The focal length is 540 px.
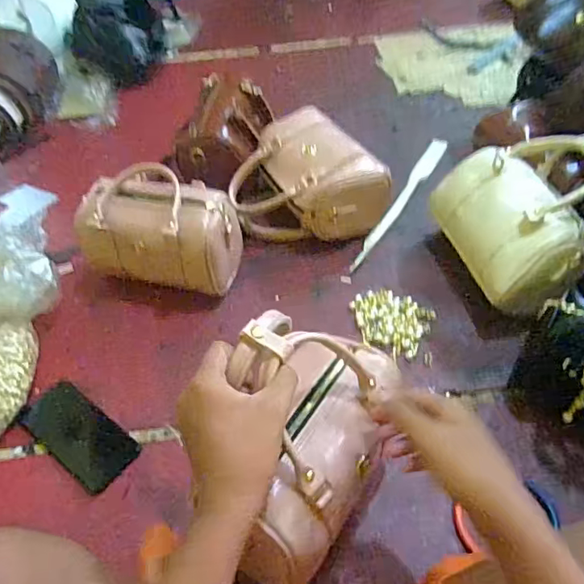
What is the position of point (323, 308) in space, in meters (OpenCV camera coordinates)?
(0.049, 0.026, 0.854)

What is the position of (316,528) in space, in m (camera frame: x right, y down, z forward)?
(0.021, 0.201, 0.458)

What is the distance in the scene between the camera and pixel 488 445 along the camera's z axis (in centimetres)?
40.6

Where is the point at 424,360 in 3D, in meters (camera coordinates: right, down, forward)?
(0.185, 0.096, 0.755)

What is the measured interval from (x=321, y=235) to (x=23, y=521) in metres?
0.574

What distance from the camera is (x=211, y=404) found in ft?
1.292

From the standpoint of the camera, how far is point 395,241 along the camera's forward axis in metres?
0.916

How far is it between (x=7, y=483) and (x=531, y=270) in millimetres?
730

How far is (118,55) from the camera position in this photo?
1349 millimetres

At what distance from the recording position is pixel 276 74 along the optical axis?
1352 millimetres

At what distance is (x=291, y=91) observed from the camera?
4.318 feet

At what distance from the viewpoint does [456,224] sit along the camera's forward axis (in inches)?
31.81

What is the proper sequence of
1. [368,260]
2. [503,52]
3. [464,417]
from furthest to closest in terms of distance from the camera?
[503,52]
[368,260]
[464,417]

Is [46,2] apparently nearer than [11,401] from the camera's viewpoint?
No

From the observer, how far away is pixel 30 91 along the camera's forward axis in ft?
3.892

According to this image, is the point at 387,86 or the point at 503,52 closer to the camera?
the point at 387,86

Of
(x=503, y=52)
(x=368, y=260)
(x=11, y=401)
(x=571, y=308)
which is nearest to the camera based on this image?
(x=571, y=308)

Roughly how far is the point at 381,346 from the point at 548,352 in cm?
22.0

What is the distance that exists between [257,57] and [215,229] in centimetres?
82.8

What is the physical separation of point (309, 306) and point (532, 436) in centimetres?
36.4

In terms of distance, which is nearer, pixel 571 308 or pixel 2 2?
pixel 571 308

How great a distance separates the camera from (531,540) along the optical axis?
14.45 inches

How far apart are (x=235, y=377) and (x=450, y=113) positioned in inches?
39.01
